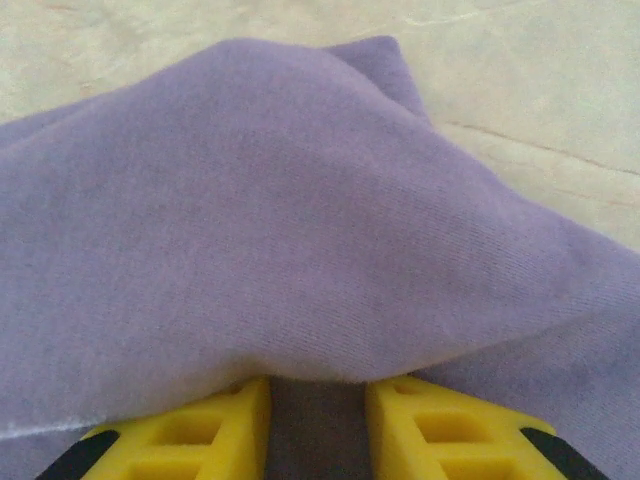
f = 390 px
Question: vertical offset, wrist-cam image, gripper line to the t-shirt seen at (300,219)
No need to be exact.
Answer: up by 41 mm

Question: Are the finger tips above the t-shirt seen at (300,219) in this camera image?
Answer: no

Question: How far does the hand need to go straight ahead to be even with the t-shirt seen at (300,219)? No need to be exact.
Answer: ~7 mm

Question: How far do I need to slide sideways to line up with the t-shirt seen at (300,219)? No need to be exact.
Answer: left by 4 mm

